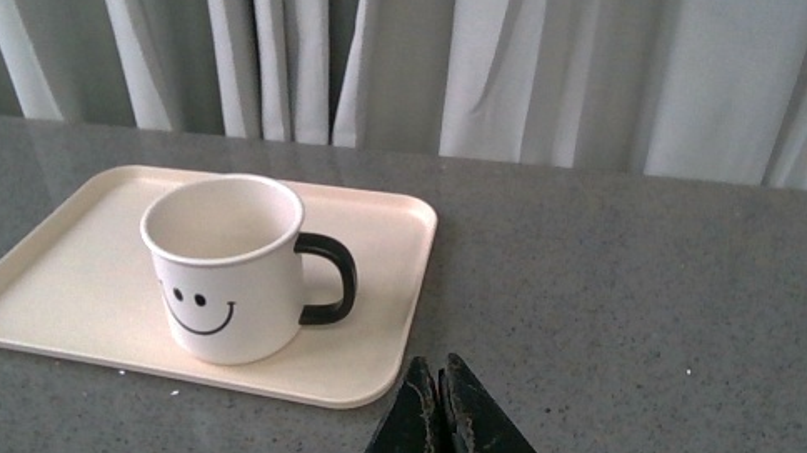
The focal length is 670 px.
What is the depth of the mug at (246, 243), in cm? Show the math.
Physical size ≈ 11.6 cm
Edge pixels: (225, 174), (278, 348)
Size in pixels = √((278 - 225)² + (348 - 174)²) = 182 px
Distance from the camera = focal length × physical size / size in pixels = 670 × 11.6 / 182 = 42.7 cm
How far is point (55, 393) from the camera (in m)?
0.395
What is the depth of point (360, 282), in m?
0.479
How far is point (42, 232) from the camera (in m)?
0.517
